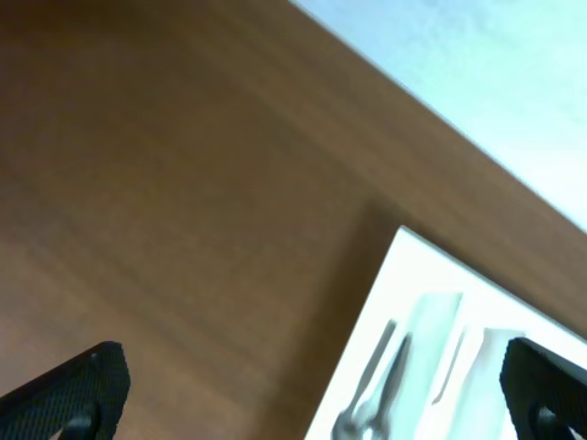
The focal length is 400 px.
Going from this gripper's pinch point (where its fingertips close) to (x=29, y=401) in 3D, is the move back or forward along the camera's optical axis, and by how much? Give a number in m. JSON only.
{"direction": "back", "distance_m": 0.027}

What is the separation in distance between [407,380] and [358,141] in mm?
276

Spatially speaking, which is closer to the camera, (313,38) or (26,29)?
(26,29)

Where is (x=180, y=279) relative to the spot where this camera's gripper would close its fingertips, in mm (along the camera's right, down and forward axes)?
(-112, 23, 291)

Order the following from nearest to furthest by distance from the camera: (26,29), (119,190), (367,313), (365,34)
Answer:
(367,313)
(119,190)
(26,29)
(365,34)

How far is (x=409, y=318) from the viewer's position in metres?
0.421

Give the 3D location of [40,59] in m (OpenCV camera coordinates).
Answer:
(-0.259, -0.165, 0.421)

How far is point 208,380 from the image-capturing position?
14.33 inches

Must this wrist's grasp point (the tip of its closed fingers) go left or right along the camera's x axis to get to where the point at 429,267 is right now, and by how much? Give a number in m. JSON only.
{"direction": "right", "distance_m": 0.133}

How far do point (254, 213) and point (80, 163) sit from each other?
176 mm

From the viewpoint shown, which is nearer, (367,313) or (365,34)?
(367,313)

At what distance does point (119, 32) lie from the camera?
1.481 ft

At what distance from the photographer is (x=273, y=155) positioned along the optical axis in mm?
448

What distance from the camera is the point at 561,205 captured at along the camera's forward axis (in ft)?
1.682

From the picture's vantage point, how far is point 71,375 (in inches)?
3.07

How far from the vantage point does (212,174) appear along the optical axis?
0.425 metres

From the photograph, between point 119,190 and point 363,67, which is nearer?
point 119,190

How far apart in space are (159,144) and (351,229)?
0.733ft

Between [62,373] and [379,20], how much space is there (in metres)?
0.493

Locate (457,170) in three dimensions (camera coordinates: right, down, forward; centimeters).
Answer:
(21.4, -6.4, 50.4)

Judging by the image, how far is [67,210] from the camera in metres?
0.382

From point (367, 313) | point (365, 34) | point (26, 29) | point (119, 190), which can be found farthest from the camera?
point (365, 34)

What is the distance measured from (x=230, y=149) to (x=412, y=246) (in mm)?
220

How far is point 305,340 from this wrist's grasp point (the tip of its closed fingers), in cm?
31.2

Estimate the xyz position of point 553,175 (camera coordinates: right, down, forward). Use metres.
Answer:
(0.333, -0.057, 0.486)

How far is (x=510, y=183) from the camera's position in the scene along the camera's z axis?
518 millimetres

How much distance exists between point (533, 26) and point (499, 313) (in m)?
0.289
